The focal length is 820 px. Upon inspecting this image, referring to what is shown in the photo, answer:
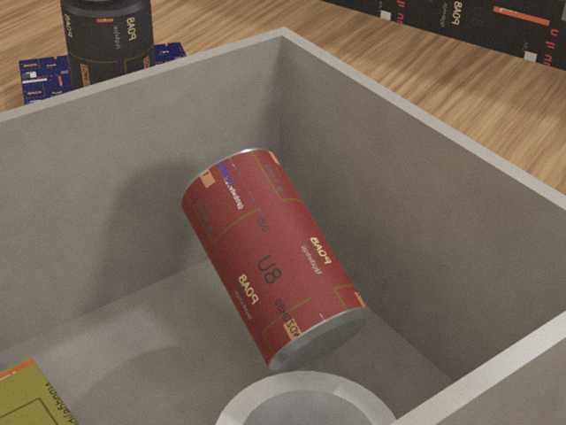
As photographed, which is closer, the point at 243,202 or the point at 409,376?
the point at 243,202

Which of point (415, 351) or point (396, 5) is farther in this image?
point (396, 5)

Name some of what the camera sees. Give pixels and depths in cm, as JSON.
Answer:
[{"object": "can", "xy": [272, 259], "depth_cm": 45.6}]

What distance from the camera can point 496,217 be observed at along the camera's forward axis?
17.72 inches

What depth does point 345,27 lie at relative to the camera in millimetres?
959

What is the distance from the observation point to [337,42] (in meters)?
0.930

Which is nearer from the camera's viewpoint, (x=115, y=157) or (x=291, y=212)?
(x=291, y=212)

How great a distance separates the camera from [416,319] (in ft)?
1.789

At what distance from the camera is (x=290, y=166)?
1.991 feet

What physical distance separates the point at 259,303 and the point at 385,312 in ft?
0.482

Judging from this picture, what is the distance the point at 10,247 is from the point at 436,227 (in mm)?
261

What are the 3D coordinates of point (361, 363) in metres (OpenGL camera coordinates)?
(0.052, -0.100, -0.547)

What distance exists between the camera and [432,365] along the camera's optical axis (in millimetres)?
547

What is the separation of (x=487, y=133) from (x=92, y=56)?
0.371 meters

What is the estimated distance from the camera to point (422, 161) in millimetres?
484

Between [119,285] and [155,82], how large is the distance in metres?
0.154

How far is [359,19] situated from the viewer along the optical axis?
3.213 ft

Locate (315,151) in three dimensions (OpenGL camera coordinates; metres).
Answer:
(0.022, 0.042, -0.573)
